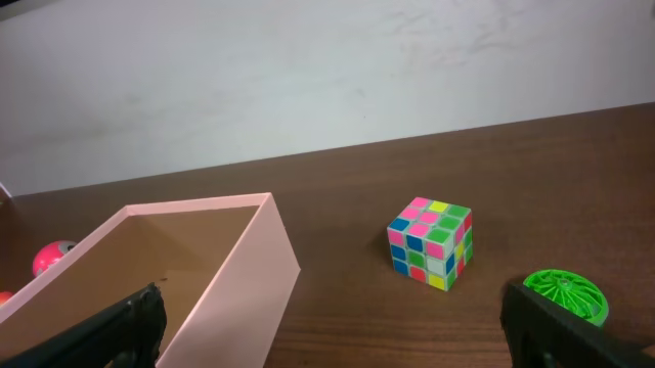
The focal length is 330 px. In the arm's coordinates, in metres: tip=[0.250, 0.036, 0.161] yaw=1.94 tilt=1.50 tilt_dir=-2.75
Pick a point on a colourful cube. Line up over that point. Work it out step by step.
Colourful cube: at (432, 243)
Spot straight below the gripper: below the image
Offset right in the image ≈ 0.062 m
Offset up in the image ≈ 0.153 m
Image right, in the arm's axes = (cos(yaw), sin(yaw)) = (cos(1.94), sin(1.94)) = (-0.361, 0.933)
Image up, in the arm's axes = (-sin(yaw), cos(yaw)) = (-0.933, -0.361)
Move = offset right × image right + offset up × image up = 0.062 × (-0.361, 0.933) + 0.153 × (-0.933, -0.361) = (-0.165, 0.003) m
New position = tip + move = (0.250, 0.036) + (-0.165, 0.003) = (0.085, 0.039) m
Distance to move = √((-0.165)² + 0.003²) = 0.165 m
Lined up before the move (within 0.02 m)? 0.165 ≥ 0.02, so no
